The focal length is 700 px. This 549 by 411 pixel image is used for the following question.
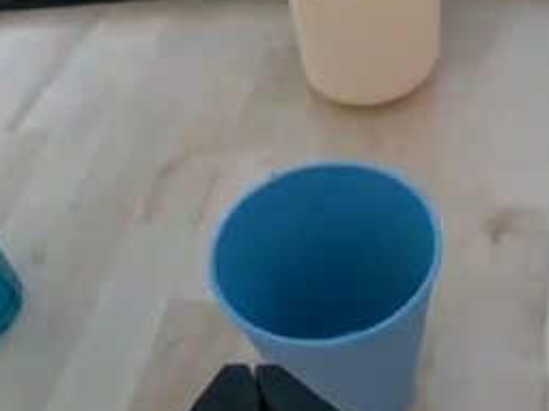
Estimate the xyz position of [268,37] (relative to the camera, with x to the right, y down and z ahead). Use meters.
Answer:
(-0.007, -0.120, 0.522)

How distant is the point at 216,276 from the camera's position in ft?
0.830

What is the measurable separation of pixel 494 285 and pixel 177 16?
0.341 m

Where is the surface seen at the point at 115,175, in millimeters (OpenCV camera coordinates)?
(-107, -20, 460)

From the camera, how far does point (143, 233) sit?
0.420 meters

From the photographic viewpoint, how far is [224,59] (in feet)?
1.692

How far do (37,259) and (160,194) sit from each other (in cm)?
8.7

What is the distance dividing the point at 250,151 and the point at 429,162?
0.356ft

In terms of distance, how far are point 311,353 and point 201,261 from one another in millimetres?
175

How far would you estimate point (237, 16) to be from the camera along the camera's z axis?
21.60 inches

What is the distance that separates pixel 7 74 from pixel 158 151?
193mm

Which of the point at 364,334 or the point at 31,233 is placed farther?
the point at 31,233

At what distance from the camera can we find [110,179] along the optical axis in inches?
18.01

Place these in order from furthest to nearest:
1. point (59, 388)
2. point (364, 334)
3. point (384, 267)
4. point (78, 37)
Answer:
point (78, 37)
point (59, 388)
point (384, 267)
point (364, 334)

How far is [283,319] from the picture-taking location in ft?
1.032

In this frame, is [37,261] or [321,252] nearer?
[321,252]

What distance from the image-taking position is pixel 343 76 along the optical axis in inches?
16.78

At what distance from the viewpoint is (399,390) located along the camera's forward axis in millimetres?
283

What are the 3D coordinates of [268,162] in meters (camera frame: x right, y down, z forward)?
(-0.005, -0.026, 0.438)

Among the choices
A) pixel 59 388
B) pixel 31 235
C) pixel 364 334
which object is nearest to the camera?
pixel 364 334

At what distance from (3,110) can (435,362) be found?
384 millimetres

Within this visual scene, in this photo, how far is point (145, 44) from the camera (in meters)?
0.553
